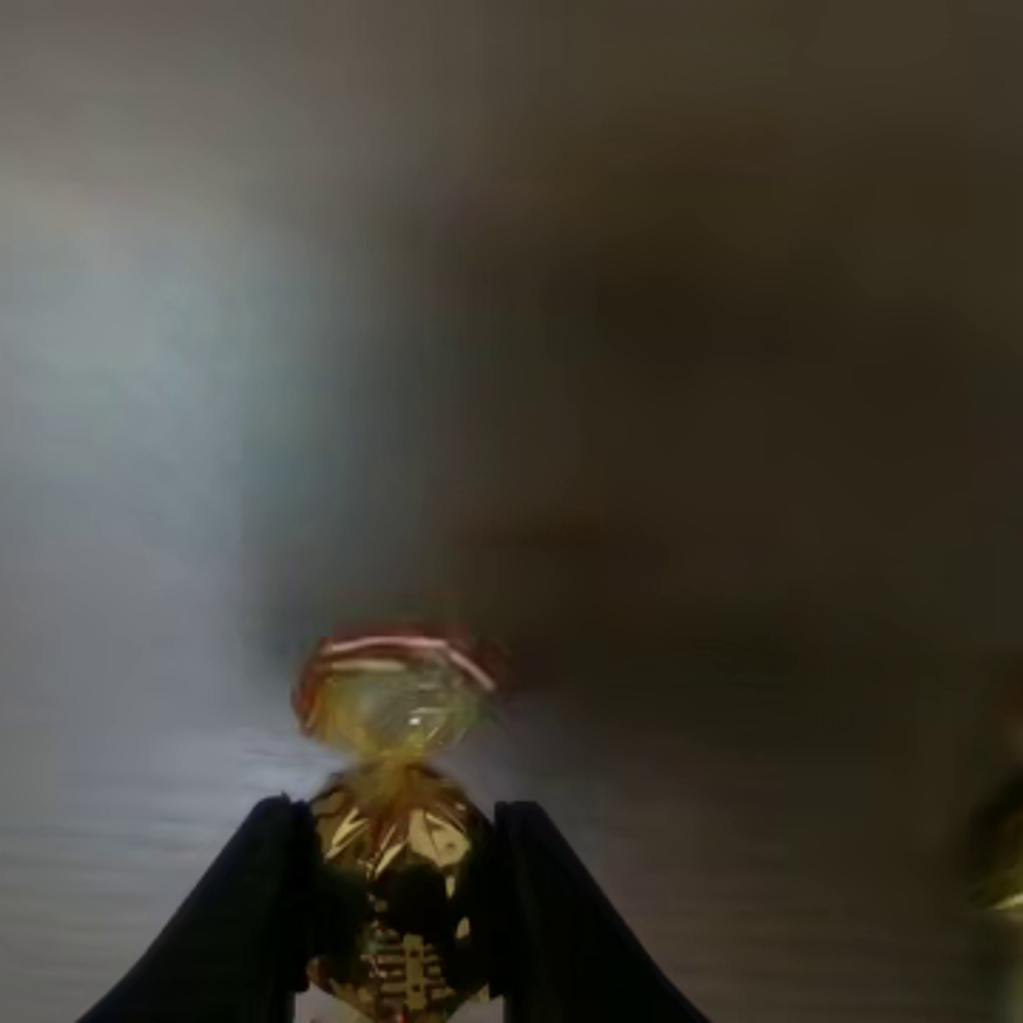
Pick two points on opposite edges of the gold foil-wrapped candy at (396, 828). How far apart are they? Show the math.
Real span ≈ 1.6 cm
Edges: (316, 828), (490, 828)
Apparent span = 490 − 316 = 174 px
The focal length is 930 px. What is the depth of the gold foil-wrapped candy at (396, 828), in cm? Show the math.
Distance from the camera = focal length × real span / apparent span = 930 × 1.6 / 174 = 8.6 cm
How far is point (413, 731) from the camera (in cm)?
8.8
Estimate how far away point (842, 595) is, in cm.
14.2
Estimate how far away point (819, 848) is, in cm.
15.1
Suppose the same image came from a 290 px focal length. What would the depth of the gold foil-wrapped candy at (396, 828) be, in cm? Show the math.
Distance from the camera = focal length × real span / apparent span = 290 × 1.6 / 174 = 2.7 cm
